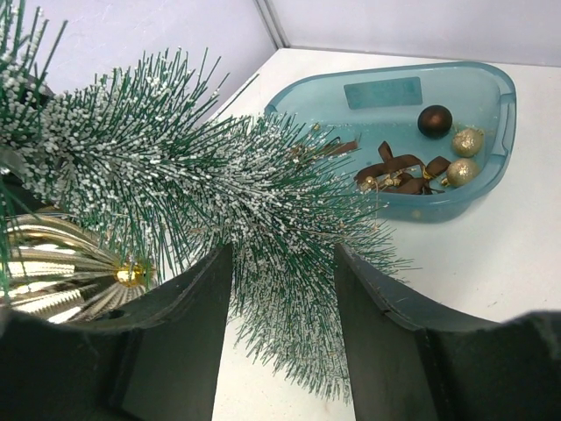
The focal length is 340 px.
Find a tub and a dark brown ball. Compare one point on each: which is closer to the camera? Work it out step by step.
Tub: pixel (504, 132), depth ≈ 38.4 cm
Dark brown ball: pixel (435, 120), depth ≈ 49.1 cm
Comparison: 38.4 < 49.1
Closer: tub
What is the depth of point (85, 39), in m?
0.641
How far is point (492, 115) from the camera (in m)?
0.443
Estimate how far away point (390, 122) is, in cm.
57.4
